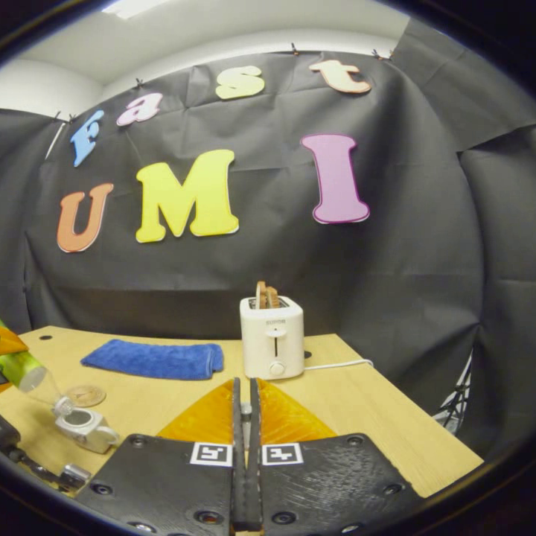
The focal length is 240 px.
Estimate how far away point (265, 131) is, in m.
0.615
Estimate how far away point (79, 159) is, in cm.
77.7
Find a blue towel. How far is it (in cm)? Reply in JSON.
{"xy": [177, 362], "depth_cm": 49.1}
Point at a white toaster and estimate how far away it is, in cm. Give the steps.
Pixel: (273, 326)
Edges: (242, 339), (303, 336)
Span in the image = √((303 - 242)² + (339 - 336)²) = 61 px
Physical span ≈ 11.2 cm
Distance from the camera = focal length · physical span / span in the image = 240 · 11.2 / 61 = 44.1 cm
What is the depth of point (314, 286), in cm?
61.2
